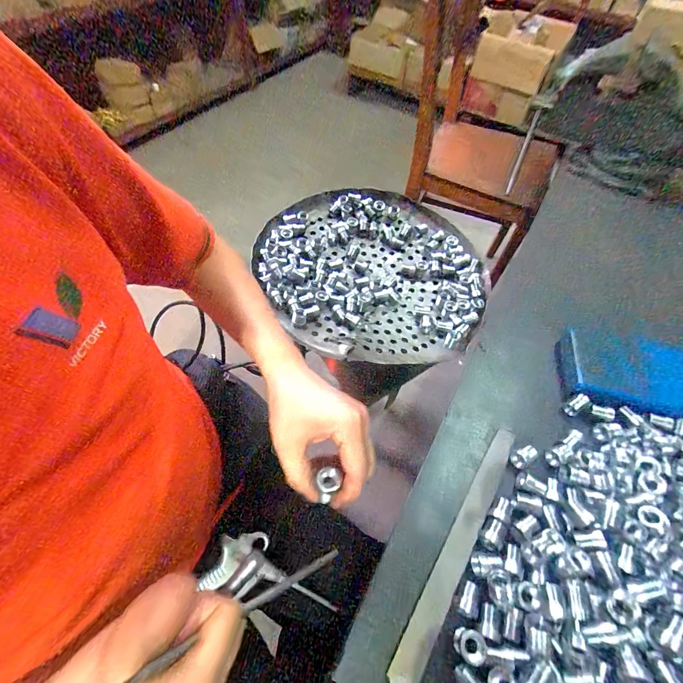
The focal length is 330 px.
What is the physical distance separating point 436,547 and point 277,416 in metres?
0.21

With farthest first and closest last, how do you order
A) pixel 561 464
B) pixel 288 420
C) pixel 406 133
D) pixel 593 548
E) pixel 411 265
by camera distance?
pixel 411 265 → pixel 406 133 → pixel 561 464 → pixel 593 548 → pixel 288 420

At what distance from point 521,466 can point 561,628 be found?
0.13 metres

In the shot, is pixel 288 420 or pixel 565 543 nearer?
pixel 288 420

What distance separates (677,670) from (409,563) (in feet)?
0.67

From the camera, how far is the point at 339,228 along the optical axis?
1.996 feet

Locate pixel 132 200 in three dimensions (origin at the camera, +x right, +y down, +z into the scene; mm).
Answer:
(-159, -107, 252)

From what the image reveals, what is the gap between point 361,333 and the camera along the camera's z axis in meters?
0.49

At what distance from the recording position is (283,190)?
0.57 meters

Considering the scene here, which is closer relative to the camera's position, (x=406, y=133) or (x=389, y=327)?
(x=406, y=133)

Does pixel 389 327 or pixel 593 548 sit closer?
pixel 593 548

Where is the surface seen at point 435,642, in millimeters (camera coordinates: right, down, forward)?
(79, 253, 279)

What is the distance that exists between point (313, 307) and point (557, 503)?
0.37 meters

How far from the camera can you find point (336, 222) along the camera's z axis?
0.61 m

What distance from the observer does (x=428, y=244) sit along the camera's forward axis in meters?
0.61

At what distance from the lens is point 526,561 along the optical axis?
0.30m

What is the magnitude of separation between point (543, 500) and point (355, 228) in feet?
1.63

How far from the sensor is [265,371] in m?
0.28

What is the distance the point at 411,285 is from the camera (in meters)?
0.58

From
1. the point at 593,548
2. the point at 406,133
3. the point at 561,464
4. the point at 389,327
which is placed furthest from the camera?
the point at 389,327

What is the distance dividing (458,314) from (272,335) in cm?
33.5

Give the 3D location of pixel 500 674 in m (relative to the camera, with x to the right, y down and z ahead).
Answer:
(0.123, 0.259, 0.258)

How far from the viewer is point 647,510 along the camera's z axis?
30.8 centimetres
